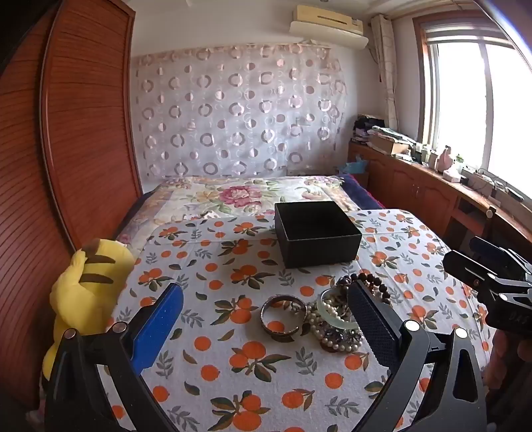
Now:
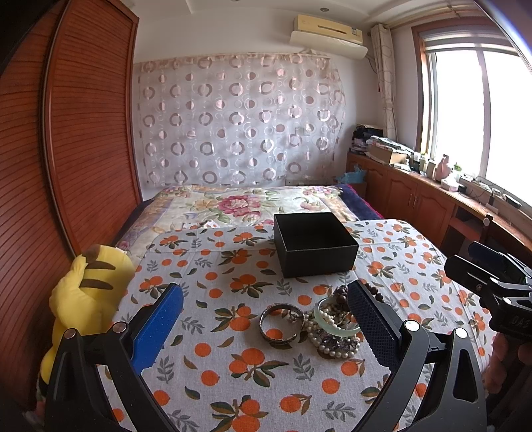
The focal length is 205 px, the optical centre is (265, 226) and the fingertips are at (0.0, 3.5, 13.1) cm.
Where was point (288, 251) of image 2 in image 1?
[289, 241]
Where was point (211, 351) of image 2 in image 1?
[211, 344]
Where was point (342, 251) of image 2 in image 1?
[345, 241]
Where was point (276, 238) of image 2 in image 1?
[277, 228]
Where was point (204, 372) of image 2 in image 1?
[204, 366]
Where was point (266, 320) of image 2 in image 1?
[267, 312]
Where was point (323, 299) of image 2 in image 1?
[325, 290]
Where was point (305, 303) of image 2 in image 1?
[307, 295]
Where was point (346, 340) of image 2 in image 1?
[350, 333]
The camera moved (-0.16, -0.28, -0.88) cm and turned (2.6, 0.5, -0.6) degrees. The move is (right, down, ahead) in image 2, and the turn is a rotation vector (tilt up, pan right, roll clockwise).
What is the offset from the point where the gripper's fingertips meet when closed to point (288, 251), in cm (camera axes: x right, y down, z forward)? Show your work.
In image 1: (289, 241)
Lens distortion: small
With the camera's turn undone = (289, 241) rotated by (-2.6, -0.5, 0.6) degrees = (287, 251)
Disparity in x = 287 - 288 = -1 px, too small to triangulate
Depth ~ 30.0 cm
Right of the camera ~ 3.3 cm
Down from the camera ~ 3.8 cm
From the fingertips = (right, down, depth) - fingertips = (3.3, 3.8, 30.0) - (0.0, 3.5, 13.1) = (3.3, 0.3, 16.9) cm
Between the fingers? no
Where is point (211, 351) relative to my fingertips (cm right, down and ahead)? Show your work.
In image 1: (211, 344)
Lens distortion: too large to triangulate
Depth ~ 21.1 cm
Right of the camera ~ -6.7 cm
Down from the camera ~ 15.3 cm
From the fingertips = (right, down, depth) - fingertips = (-6.7, 15.3, 21.1) - (0.0, 3.5, 13.1) = (-6.7, 11.8, 8.0) cm
Between the fingers? no
